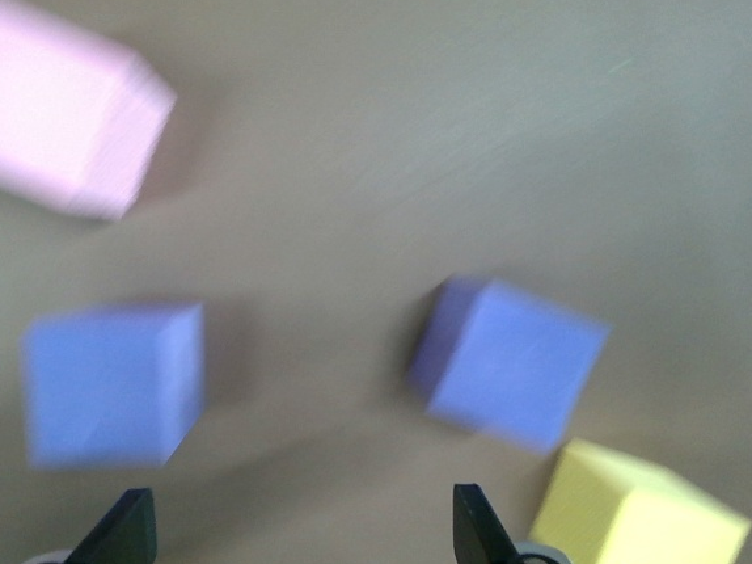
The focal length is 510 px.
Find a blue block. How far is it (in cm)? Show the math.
Pixel: (113, 373)
Edge pixels: (26, 388), (201, 384)
Size in the image = sqrt((201 - 26)^2 + (388 - 384)^2) = 175 px
Real size: about 8.1 cm
Depth = focal length * real size / size in the image = 510 * 8.1 / 175 = 23.6 cm
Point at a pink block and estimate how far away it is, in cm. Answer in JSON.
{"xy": [51, 112], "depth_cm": 20.1}
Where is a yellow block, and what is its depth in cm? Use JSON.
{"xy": [619, 512], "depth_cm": 24.2}
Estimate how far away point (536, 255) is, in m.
0.277
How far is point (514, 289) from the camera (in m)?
0.280
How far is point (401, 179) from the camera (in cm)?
26.9
